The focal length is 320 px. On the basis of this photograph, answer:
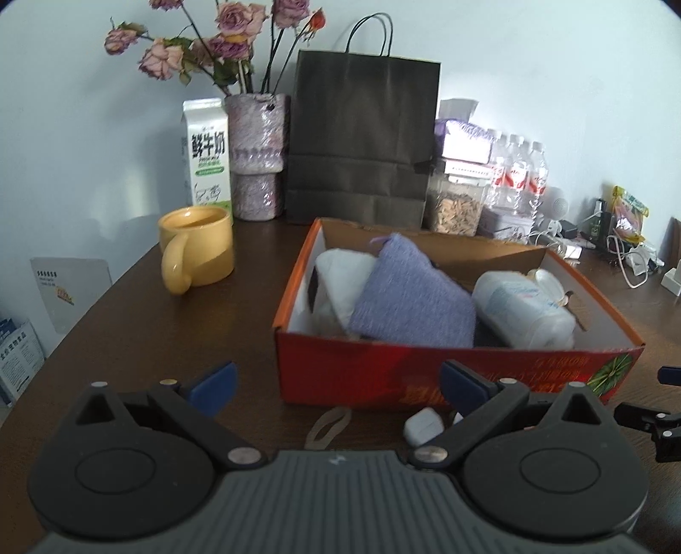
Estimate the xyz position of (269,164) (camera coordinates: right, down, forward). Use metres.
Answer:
(-0.123, -0.212, 0.528)

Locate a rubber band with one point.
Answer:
(330,426)

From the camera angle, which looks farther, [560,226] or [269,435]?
[560,226]

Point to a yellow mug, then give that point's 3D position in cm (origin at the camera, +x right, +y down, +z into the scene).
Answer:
[196, 249], at (-16.2, -3.9, 33.7)

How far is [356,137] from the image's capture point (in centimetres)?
51.5

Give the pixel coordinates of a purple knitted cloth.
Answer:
(413, 294)

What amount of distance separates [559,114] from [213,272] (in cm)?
81.7

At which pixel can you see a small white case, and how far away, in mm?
(424, 426), 199 mm

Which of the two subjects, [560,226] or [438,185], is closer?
[438,185]

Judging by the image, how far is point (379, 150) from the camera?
525mm

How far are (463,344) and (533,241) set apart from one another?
50.8 cm

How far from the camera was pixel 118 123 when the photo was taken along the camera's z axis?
1.839 feet

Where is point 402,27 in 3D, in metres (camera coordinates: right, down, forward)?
(0.132, -0.526, 0.486)

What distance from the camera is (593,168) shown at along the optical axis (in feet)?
1.995

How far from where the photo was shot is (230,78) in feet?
1.454

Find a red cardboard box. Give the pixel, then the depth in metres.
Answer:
(383, 375), 0.200 metres

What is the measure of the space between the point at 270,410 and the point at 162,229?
248mm

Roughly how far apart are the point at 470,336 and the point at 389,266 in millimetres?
89

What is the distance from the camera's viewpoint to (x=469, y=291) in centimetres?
39.2

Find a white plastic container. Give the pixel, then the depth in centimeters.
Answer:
(524, 311), 21.9 centimeters

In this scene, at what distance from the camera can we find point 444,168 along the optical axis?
49.3 centimetres

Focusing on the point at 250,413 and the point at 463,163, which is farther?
the point at 463,163

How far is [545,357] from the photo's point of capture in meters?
0.186
